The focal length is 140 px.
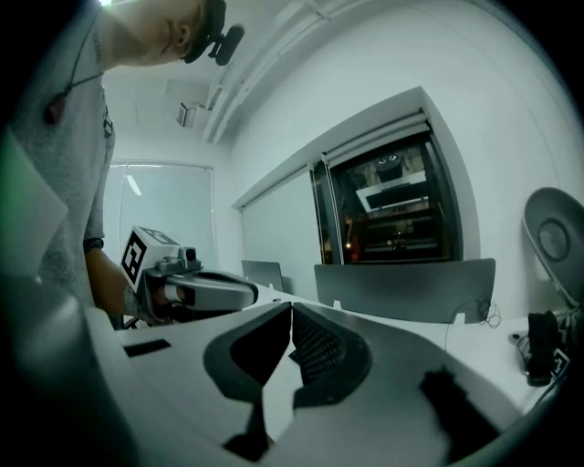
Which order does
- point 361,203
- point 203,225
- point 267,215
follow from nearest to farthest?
point 361,203
point 267,215
point 203,225

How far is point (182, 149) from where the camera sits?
1438 millimetres

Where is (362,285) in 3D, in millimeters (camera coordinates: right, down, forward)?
(314, 240, 567)

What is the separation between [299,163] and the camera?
3.423 feet

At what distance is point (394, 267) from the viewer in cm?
46.1

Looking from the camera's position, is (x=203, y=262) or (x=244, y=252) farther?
(x=244, y=252)

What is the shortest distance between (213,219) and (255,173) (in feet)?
2.939

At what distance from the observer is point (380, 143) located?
679 millimetres

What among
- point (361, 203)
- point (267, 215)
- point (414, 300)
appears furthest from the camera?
point (267, 215)

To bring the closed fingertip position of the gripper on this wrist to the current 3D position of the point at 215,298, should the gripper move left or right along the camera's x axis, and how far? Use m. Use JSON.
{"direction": "left", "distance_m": 0.080}

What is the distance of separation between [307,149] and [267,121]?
2.336 feet

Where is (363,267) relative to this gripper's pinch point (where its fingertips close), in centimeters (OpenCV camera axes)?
(31.5, 9.9, 45.3)

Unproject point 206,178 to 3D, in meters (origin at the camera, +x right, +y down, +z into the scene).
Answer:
(-1.233, -0.780, 1.682)

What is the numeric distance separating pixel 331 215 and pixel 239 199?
1216 mm

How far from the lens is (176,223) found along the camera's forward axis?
1.409 metres

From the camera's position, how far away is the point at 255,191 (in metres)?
1.499

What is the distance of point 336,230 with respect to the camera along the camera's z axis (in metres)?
0.928

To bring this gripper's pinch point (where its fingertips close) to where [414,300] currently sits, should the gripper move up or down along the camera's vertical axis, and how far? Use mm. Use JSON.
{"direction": "down", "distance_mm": 210}

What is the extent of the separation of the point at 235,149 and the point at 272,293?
1999 mm

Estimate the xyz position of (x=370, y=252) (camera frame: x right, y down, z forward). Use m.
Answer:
(0.529, 0.130, 0.868)

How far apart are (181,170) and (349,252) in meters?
2.226

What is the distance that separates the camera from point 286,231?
1.231m

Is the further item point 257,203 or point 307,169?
point 257,203

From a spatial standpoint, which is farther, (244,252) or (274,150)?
(244,252)

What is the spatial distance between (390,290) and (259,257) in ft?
4.520

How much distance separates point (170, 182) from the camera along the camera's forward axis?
1.365 meters

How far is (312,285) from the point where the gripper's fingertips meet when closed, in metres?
1.021
